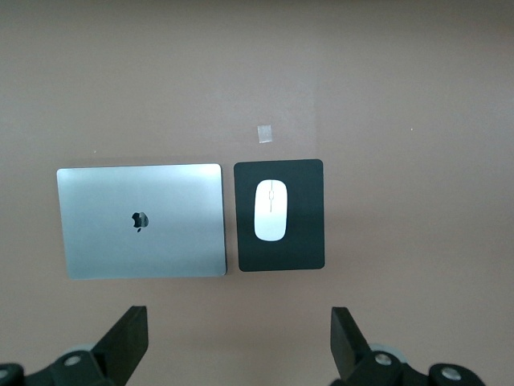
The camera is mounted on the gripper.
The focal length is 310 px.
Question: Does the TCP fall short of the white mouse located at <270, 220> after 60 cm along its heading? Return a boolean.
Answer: False

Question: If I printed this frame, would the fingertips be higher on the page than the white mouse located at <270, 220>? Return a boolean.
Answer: False.

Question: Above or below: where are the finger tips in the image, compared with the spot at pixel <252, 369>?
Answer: In the image, the finger tips are above the spot at pixel <252, 369>.

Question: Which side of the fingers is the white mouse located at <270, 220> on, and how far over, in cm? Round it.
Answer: Roughly 3 cm to the right.

